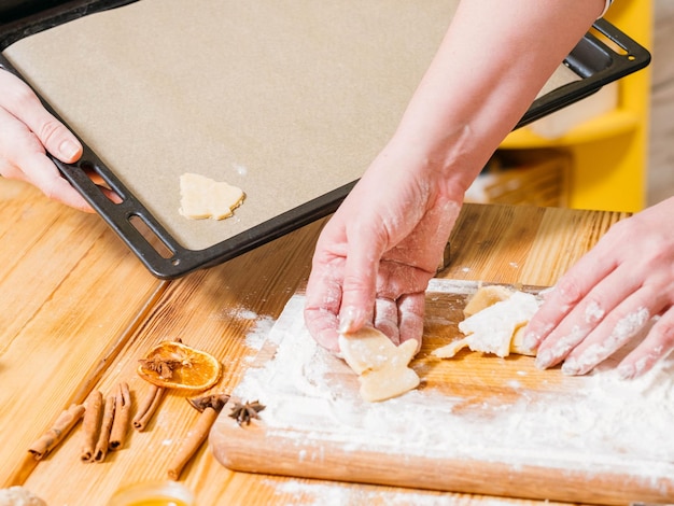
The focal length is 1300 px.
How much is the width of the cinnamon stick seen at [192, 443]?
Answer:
13 mm.
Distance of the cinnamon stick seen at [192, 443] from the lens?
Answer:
1036 mm.
